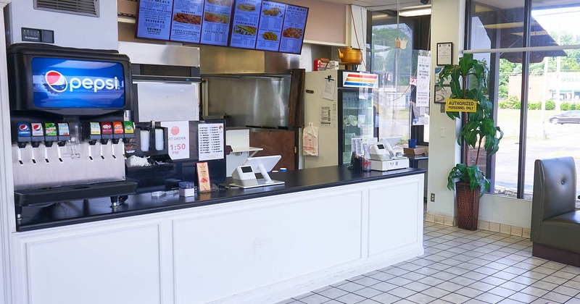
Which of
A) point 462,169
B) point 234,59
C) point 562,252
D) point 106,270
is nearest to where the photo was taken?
point 106,270

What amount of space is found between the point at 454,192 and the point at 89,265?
4.73 metres

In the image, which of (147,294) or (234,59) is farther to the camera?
(234,59)

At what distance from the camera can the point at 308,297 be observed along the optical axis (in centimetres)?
412

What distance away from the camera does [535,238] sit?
5.22m

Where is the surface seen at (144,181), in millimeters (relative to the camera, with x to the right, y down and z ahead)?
(-1039, 210, 3723)

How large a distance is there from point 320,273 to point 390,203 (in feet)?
3.45

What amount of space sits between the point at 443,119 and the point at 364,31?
6.53ft

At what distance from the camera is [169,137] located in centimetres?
386

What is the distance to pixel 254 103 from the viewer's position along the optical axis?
782cm

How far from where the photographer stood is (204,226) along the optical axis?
358 cm

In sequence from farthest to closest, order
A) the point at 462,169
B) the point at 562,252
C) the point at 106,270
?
the point at 462,169 → the point at 562,252 → the point at 106,270

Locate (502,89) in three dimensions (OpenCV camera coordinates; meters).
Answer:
(2.56, -0.75, 6.27)

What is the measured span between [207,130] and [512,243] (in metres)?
3.76

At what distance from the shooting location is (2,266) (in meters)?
2.80

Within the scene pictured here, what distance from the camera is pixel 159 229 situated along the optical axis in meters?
3.36

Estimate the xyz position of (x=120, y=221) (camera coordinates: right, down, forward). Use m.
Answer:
(-1.04, 0.43, 3.19)

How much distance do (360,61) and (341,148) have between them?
127 centimetres

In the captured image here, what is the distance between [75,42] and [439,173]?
4794 millimetres

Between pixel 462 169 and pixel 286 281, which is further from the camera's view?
pixel 462 169

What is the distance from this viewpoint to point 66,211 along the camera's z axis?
3.12m

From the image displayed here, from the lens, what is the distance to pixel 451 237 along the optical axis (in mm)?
6043

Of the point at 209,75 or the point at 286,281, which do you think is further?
the point at 209,75
